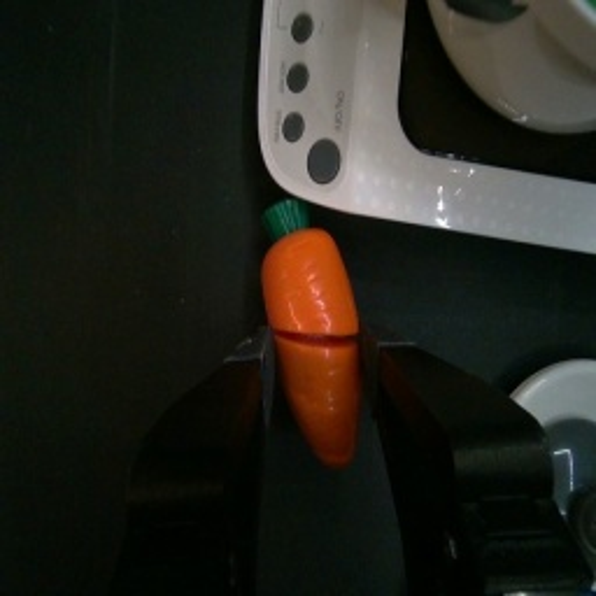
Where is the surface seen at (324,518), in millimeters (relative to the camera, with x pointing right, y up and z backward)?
(12, -80, -174)

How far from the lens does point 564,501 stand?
170 millimetres

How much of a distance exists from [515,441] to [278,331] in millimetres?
85

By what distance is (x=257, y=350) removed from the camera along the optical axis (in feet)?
0.39

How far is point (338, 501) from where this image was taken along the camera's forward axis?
0.17 metres

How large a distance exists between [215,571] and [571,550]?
65 millimetres

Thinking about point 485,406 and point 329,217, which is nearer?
point 485,406

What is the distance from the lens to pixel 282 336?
13.8 cm

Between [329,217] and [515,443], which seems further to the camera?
[329,217]

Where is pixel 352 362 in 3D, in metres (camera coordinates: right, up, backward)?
(0.019, -0.018, -0.135)

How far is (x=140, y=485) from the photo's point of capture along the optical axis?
0.231 ft

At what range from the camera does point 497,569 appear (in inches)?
2.51

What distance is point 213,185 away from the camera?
175 mm

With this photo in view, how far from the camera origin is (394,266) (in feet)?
0.59

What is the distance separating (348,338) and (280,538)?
0.294 ft

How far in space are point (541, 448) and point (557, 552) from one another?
0.01 m

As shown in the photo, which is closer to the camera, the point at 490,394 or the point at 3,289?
the point at 490,394
